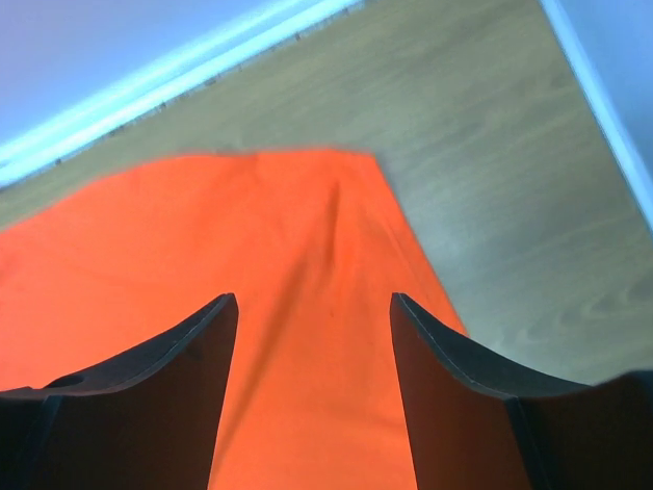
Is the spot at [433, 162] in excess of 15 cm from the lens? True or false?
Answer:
true
